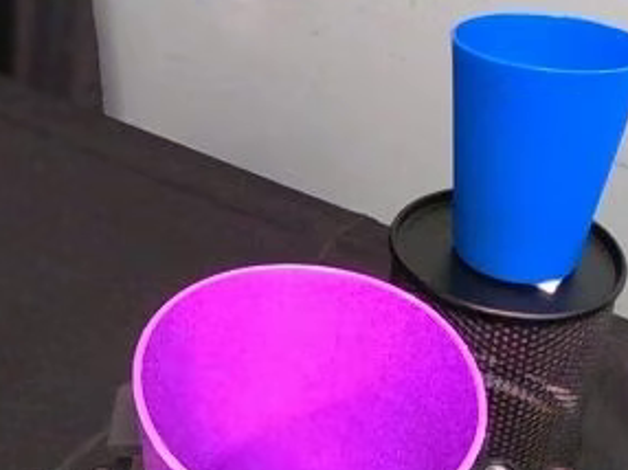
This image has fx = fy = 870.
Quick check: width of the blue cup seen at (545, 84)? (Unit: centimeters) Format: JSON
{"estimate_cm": 5.1}
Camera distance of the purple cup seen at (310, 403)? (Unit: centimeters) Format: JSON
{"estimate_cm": 16.6}
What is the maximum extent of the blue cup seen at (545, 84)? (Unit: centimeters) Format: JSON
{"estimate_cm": 9.5}
